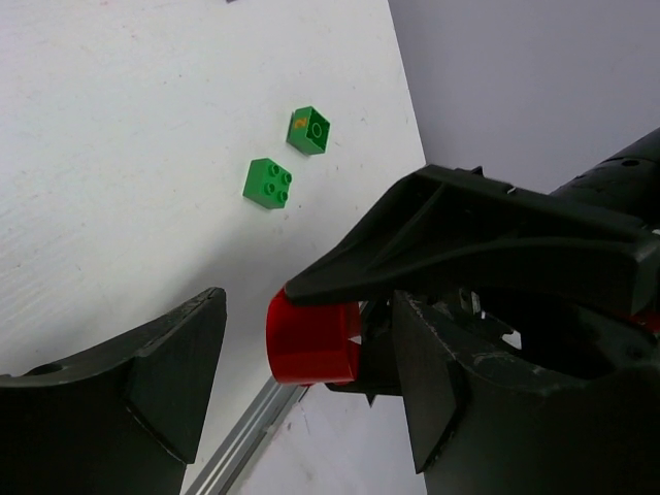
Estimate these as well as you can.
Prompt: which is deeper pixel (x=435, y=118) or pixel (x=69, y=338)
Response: That would be pixel (x=435, y=118).

